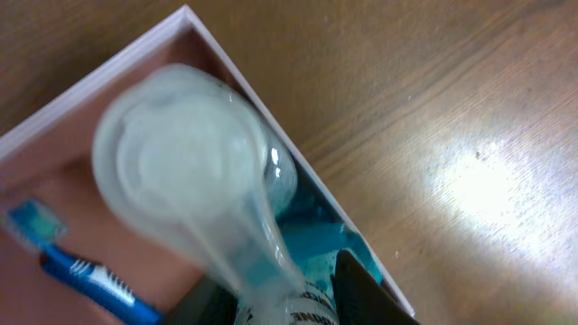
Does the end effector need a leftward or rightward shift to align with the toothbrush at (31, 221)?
left

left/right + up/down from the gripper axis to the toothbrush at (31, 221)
left: 18.1 cm, then down: 5.5 cm

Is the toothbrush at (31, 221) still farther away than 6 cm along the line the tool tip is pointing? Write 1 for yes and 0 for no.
1

